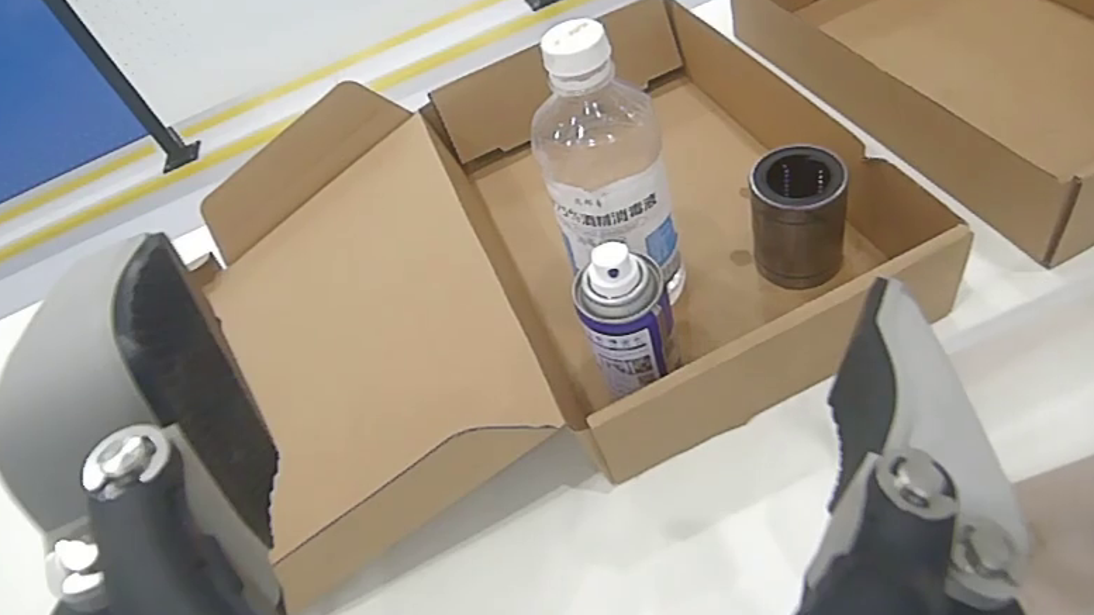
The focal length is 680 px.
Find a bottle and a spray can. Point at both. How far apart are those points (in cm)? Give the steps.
Bottle: pixel (599, 145), depth ~ 32.0 cm
Spray can: pixel (624, 306), depth ~ 30.3 cm
Gap in the image plane ~ 7.5 cm
Depth gap = 32.0 - 30.3 = 1.7 cm
Total distance = sqrt(gap in the image plane**2 + depth gap**2) = sqrt(7.5**2 + 1.7**2) = 7.7 cm
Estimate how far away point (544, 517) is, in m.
0.348
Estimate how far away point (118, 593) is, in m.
0.070
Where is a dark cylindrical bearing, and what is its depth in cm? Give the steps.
Position in the image: (799, 186)
Edge pixels: (799, 145), (799, 287)
Apparent span = 287 - 145 = 142 px
Real span ~ 8.1 cm
Depth = focal length * real span / apparent span = 680 * 8.1 / 142 = 38.8 cm
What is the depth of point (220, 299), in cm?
51.6
